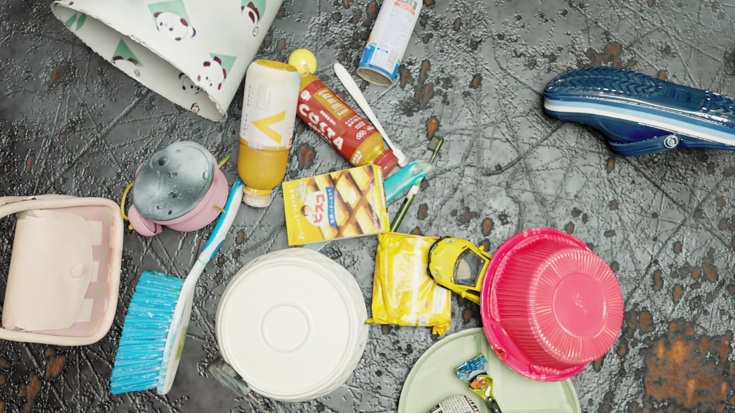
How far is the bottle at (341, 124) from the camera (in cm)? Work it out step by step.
Opposite edges: (299, 89), (392, 170)
Physical span across the view: about 16.7 cm
Span in pixels = sqrt((392 - 299)^2 + (170 - 89)^2) = 123 px
Focal length: about 530 px
Distance = focal length * physical span / span in pixels = 530 * 16.7 / 123 = 72.0 cm
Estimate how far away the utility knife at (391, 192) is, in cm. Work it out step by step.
Opposite edges: (304, 247), (431, 161)
Physical span across the view: about 20.9 cm
Span in pixels = sqrt((431 - 304)^2 + (247 - 161)^2) = 153 px
Distance = focal length * physical span / span in pixels = 530 * 20.9 / 153 = 72.4 cm
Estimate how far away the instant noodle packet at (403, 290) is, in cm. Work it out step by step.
Opposite edges: (408, 234), (408, 326)
Physical span across the view: about 12.0 cm
Span in pixels = 326 - 234 = 92 px
Distance = focal length * physical span / span in pixels = 530 * 12.0 / 92 = 69.1 cm
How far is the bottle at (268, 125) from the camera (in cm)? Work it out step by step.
Opposite edges: (274, 60), (255, 207)
Physical span across the view: about 19.4 cm
Span in pixels = sqrt((274 - 255)^2 + (207 - 60)^2) = 148 px
Distance = focal length * physical span / span in pixels = 530 * 19.4 / 148 = 69.5 cm
